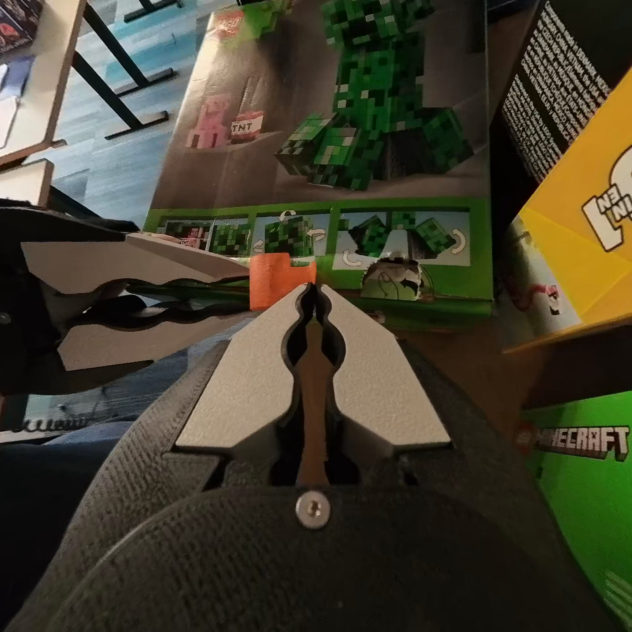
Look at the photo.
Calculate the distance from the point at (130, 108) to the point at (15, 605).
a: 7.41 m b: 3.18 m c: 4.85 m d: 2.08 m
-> b
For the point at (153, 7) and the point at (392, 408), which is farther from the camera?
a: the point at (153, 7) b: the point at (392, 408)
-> a
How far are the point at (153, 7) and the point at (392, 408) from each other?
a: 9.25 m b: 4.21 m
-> b
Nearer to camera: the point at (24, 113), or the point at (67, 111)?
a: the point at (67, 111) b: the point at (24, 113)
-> b
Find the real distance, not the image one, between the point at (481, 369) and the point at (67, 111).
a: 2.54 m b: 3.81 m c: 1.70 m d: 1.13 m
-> b
